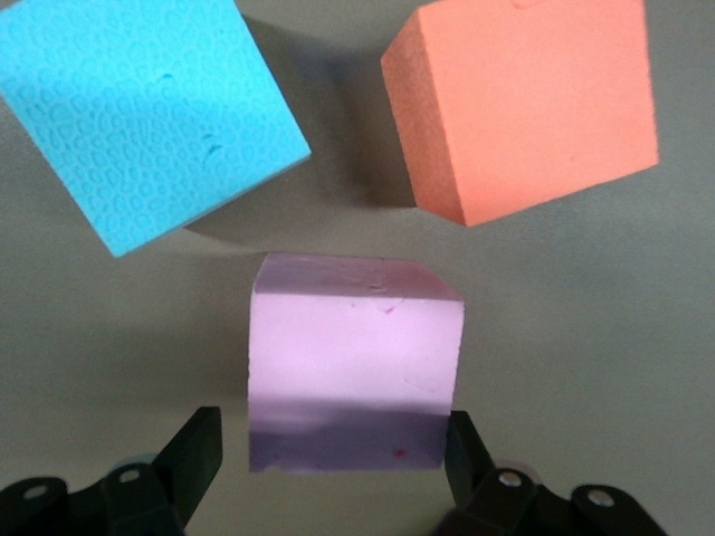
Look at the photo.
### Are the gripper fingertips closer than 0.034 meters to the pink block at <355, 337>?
No.

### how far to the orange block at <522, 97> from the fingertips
Roughly 5.2 inches.

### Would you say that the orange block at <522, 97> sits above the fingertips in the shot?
Yes.

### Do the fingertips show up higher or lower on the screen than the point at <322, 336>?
Lower.

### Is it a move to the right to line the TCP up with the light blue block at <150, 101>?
No.

